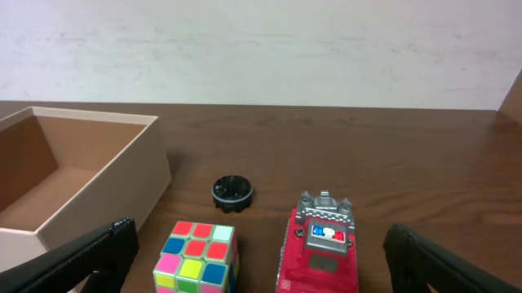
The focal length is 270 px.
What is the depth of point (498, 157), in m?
0.454
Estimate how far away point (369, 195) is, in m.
0.361
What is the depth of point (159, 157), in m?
0.344
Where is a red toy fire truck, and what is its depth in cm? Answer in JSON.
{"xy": [318, 264], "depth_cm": 21.0}
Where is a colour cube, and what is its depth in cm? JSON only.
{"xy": [196, 268], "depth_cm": 20.3}
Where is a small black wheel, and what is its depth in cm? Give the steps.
Location: (232, 190)
Opposite edges: (213, 195), (253, 192)
Size in the image = √((253 − 213)² + (195 − 192)²) = 40 px
Actual size ≈ 5.0 cm
Depth = focal length × actual size / size in the image = 270 × 5.0 / 40 = 33.8 cm
